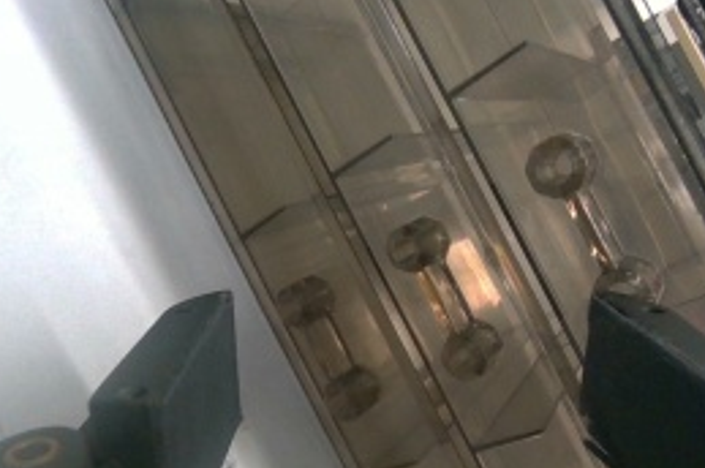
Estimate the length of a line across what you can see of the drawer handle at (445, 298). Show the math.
Physical size ≈ 3.7 cm
Endpoints: (407, 224), (484, 374)
Apparent size = √((484 - 407)² + (374 - 224)²) = 169 px
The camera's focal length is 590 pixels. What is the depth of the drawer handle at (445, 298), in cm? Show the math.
Distance from the camera = focal length × physical size / apparent size = 590 × 3.7 / 169 = 12.9 cm
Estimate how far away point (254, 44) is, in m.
0.139
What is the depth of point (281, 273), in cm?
15.2
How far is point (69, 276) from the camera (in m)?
0.123
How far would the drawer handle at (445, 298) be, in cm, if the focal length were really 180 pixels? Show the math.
Distance from the camera = focal length × physical size / apparent size = 180 × 3.7 / 169 = 3.9 cm
